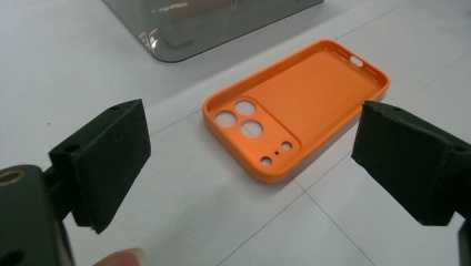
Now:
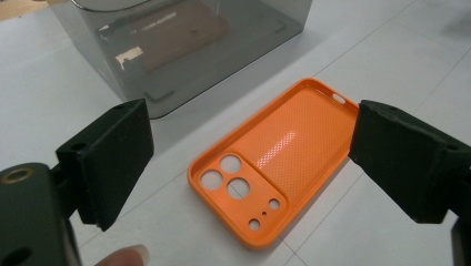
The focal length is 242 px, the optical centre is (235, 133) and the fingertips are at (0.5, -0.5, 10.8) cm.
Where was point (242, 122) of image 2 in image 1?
[259, 74]
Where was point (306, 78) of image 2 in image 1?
[325, 39]
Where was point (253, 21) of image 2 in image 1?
out of view
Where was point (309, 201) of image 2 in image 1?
[321, 146]
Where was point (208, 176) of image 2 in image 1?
[222, 116]
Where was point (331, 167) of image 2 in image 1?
[345, 120]
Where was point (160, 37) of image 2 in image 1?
out of view
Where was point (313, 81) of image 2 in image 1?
[332, 43]
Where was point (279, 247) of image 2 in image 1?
[289, 185]
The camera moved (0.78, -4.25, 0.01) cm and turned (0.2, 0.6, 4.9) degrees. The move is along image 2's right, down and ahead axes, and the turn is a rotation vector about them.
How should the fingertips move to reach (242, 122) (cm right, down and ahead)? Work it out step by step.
Same point in image 1: (259, 74)
Lens distortion: small
With the camera's turn undone = (259, 74) rotated by (-0.2, -0.6, -4.9) degrees = (251, 73)
Parallax in y = 73 - 122 = -49 px
Pixels from centre = 73 - 133 = -60 px
Depth = (focal length * move down - pixels from centre * move ahead) / parallax = (242 * (-4.25) - (-60) * 0.01) / (-49) = (-1028.5 - (-0.6)) / (-49) = -1027.9 / (-49) = 21.0 cm
Right of the camera = (x - centre x) * depth / focal length = (242 - 235) * 21.0 / 242 = 0.6 cm
Down from the camera = (y - centre y) * depth / focal length = (122 - 133) * 21.0 / 242 = -1.0 cm
From the fingertips = (right, down, depth) - fingertips = (0.6, -1.0, 21.0) - (0.5, -0.5, 10.8) = (0.1, -0.5, 10.2) cm
Between the fingers? no
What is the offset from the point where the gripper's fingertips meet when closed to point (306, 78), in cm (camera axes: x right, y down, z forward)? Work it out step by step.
Same point in image 1: (325, 39)
Lens distortion: small
With the camera's turn undone = (325, 39) rotated by (-0.2, -0.6, -4.9) degrees = (314, 33)
Parallax in y = 33 - 78 = -45 px
Pixels from centre = 33 - 133 = -100 px
Depth = (focal length * move down - pixels from centre * move ahead) / parallax = (242 * (-4.25) - (-100) * 0.01) / (-45) = (-1028.5 - (-1)) / (-45) = -1027.5 / (-45) = 22.8 cm
Right of the camera = (x - centre x) * depth / focal length = (306 - 235) * 22.8 / 242 = 6.7 cm
Down from the camera = (y - centre y) * depth / focal length = (78 - 133) * 22.8 / 242 = -5.2 cm
From the fingertips = (right, down, depth) - fingertips = (6.7, -5.2, 22.8) - (0.5, -0.5, 10.8) = (6.2, -4.7, 12.0) cm
Between the fingers? no
